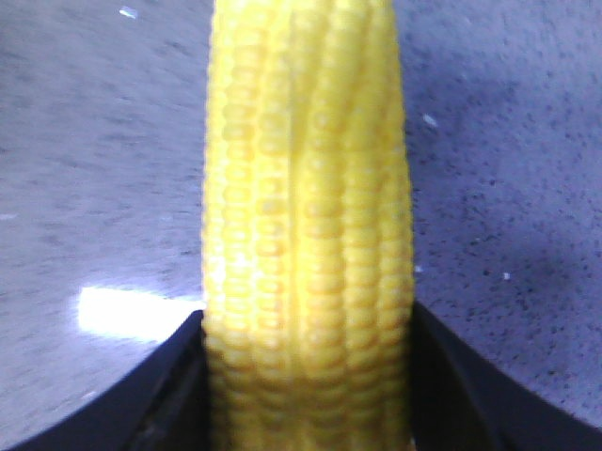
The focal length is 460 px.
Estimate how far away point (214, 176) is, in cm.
9.2
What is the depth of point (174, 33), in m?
0.234
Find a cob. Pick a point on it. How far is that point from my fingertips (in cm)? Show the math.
Where the fingertips would meet: at (310, 341), depth ≈ 11.7 cm
Cob: at (309, 236), depth ≈ 8.8 cm
Ahead = object depth − fingertip depth = 8.8 − 11.7 = -2.9 cm
Right of the fingertips ≈ -0.1 cm
Down from the fingertips ≈ -2.8 cm
Straight-line distance = √(ahead² + right² + down²) = √((-2.9)² + (-0.1)² + (-2.8)²) = 4.0 cm
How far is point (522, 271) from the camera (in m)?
0.221
